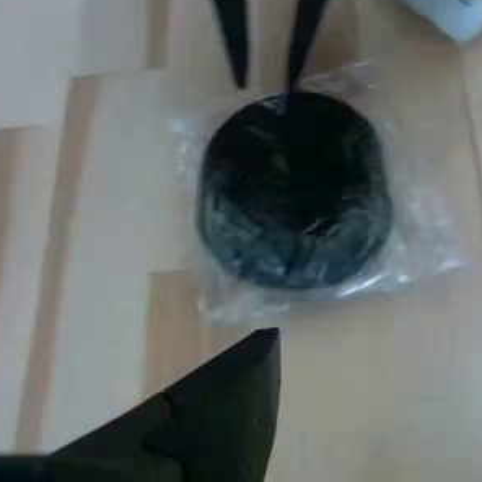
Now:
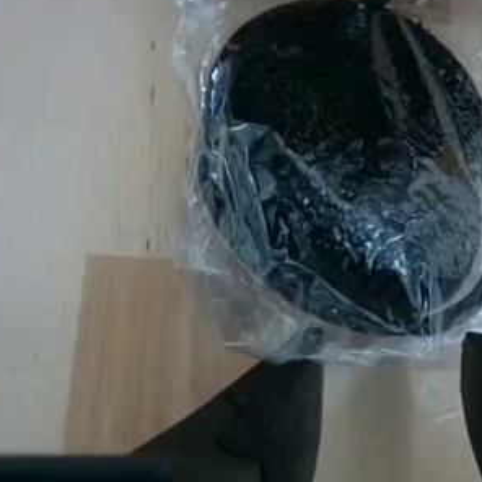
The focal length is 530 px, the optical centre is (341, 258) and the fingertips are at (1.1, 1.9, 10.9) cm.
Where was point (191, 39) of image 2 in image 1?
[185, 153]
